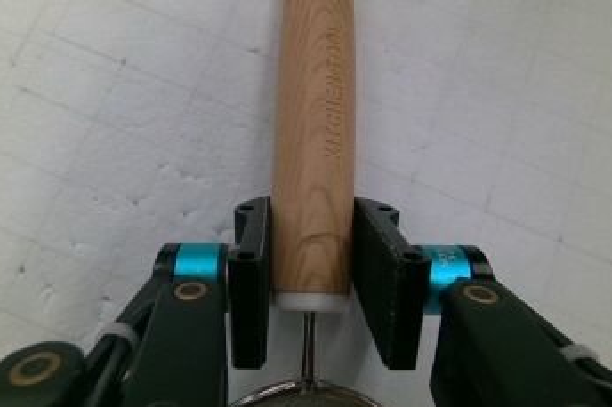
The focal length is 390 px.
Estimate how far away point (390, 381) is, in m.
0.105
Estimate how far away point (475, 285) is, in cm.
6.7
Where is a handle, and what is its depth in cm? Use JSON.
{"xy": [314, 164], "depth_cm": 8.3}
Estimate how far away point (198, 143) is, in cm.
11.4
